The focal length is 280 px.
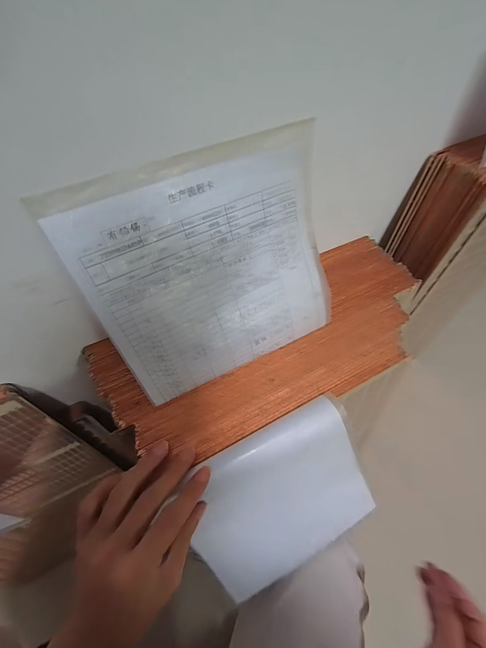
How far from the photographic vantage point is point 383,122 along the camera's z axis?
0.584m

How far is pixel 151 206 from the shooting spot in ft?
0.670

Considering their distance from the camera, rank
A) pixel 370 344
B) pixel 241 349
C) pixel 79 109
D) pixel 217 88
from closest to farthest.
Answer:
1. pixel 241 349
2. pixel 370 344
3. pixel 79 109
4. pixel 217 88

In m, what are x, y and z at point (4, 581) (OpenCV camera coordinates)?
(-0.482, 0.521, 0.560)

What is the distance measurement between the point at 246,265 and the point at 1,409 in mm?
298

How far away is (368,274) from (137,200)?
0.303 m

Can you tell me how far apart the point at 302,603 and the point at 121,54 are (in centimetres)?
74.1

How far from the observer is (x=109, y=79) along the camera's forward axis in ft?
1.253

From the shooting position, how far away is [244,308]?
0.273 metres

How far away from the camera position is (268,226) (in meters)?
0.258

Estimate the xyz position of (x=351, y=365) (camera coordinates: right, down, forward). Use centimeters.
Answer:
(12.2, 4.7, 31.0)

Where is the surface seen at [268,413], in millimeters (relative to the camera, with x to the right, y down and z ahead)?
(26, 91, 281)

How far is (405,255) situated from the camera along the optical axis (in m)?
0.422

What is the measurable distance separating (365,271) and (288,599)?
419 millimetres

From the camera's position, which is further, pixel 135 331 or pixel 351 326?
pixel 351 326

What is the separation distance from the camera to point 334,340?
324 mm

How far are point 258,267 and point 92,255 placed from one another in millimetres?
141

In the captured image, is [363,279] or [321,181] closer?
[363,279]

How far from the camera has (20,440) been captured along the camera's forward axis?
333mm

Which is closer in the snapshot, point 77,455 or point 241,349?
point 241,349

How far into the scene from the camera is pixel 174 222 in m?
0.218

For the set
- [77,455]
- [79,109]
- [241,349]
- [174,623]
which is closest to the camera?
[241,349]
